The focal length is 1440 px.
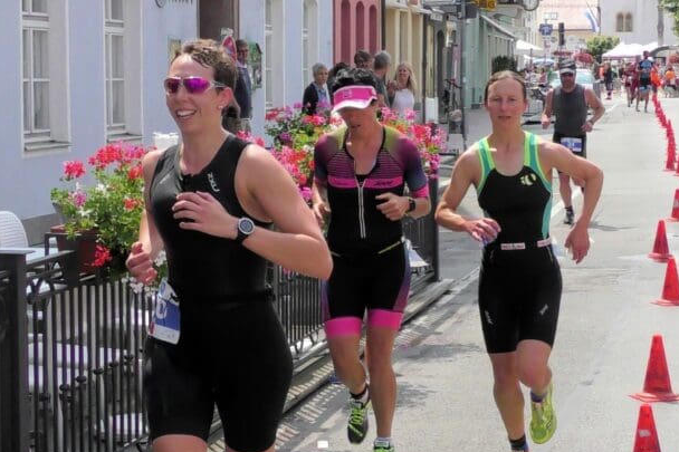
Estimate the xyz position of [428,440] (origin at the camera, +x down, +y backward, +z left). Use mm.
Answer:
(1081, -7286, -448)

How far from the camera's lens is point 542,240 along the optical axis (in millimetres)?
6416

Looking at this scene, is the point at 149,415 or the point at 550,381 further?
the point at 550,381

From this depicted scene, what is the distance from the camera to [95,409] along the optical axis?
605 cm

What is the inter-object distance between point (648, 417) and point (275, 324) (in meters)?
2.43

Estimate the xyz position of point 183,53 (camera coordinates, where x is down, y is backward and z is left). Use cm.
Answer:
(-54, -448, 48)

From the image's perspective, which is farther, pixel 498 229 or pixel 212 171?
pixel 498 229

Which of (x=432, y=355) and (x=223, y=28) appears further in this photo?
(x=223, y=28)

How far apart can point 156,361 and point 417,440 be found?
3045mm

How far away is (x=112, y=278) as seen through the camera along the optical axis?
6.37 m

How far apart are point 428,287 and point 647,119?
108 ft

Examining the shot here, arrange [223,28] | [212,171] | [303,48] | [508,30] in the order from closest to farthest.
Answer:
[212,171] → [223,28] → [303,48] → [508,30]

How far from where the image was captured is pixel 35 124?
1513 centimetres

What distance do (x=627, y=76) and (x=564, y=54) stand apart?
10265 mm

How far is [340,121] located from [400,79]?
7034 mm

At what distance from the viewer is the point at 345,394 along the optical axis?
840cm

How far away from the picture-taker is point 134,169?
692cm

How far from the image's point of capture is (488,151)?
6.48 m

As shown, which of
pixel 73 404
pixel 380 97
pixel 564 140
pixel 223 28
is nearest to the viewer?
pixel 73 404

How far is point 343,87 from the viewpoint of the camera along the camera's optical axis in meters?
6.61

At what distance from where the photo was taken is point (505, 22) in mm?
68639

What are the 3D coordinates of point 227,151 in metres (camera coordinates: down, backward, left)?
(-0.23, -4.36, 0.34)

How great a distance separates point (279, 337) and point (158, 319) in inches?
14.9
